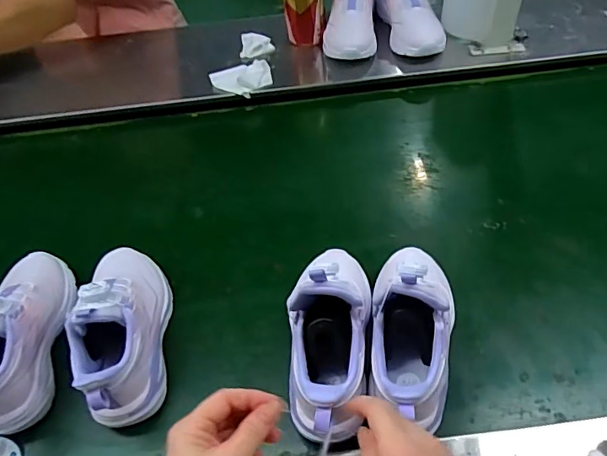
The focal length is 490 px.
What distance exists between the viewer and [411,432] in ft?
1.066

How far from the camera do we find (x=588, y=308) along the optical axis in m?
0.518

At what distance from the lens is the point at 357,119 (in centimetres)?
77.4

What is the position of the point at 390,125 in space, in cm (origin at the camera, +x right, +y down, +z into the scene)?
(13.5, -15.8, 75.4)

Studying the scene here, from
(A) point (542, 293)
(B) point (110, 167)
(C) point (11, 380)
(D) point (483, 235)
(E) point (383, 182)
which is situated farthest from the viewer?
(B) point (110, 167)

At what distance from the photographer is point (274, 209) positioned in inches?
25.79

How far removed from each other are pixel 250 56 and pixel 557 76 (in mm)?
507

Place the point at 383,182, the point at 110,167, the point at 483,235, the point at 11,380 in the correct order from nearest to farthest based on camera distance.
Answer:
the point at 11,380
the point at 483,235
the point at 383,182
the point at 110,167

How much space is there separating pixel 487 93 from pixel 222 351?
1.880 ft

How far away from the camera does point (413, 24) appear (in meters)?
0.784

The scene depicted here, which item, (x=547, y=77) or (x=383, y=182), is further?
(x=547, y=77)

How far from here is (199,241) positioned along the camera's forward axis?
0.631 m

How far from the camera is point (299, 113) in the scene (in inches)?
30.94

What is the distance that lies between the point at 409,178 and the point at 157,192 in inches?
13.99

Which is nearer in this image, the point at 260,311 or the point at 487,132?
the point at 260,311

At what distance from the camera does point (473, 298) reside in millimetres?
539

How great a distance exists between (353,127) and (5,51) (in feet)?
1.942

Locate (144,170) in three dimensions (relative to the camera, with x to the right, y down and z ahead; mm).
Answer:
(-233, -84, 737)

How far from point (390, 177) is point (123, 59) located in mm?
564

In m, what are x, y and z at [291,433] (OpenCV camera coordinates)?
(-0.011, 0.196, 0.461)

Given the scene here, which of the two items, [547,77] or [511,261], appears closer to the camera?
[511,261]

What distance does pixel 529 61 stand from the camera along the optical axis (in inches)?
31.27

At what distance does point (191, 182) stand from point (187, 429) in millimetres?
425
